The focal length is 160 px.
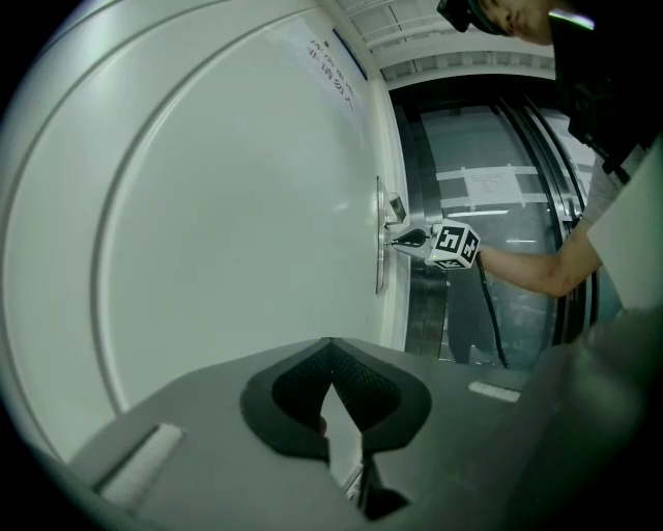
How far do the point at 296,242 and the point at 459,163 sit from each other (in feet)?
3.571

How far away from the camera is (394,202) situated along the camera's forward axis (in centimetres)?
31.1

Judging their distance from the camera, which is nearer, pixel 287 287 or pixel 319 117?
pixel 287 287

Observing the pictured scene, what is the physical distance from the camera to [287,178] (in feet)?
0.484

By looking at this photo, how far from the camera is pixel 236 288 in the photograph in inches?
4.20

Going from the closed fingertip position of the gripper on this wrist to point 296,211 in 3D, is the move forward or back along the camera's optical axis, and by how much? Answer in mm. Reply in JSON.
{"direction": "forward", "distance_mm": 50}

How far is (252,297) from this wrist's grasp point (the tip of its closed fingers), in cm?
7.5

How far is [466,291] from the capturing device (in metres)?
0.617

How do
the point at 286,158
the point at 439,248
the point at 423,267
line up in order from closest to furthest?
the point at 286,158
the point at 439,248
the point at 423,267

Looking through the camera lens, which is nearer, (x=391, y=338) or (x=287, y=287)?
(x=287, y=287)

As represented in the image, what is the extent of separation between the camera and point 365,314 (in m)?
0.325

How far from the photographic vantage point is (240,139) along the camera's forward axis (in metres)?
0.101

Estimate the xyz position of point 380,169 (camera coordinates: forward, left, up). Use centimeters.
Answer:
(44.6, -16.6, 30.2)

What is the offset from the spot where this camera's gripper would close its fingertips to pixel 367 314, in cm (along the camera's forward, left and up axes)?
(22.5, -7.7, -6.2)

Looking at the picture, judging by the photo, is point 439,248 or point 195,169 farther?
point 439,248

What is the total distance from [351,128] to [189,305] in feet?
1.338

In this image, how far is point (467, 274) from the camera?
0.624m

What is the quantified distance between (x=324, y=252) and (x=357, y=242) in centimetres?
10.9

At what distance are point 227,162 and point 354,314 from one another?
0.930 ft

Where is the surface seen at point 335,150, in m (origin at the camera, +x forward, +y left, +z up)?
(0.225, -0.010, 0.185)

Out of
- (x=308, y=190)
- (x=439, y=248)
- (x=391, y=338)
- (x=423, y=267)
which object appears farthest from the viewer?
(x=423, y=267)

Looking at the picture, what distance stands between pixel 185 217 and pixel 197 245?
2.0 cm

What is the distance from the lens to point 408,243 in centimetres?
37.3

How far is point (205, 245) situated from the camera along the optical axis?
3.48 inches

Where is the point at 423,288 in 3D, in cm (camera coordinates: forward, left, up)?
(64.8, -43.0, -11.8)

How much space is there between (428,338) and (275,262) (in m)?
0.879

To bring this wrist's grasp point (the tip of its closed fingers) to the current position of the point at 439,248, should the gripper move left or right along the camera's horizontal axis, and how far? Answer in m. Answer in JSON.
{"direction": "right", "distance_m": 0.210}
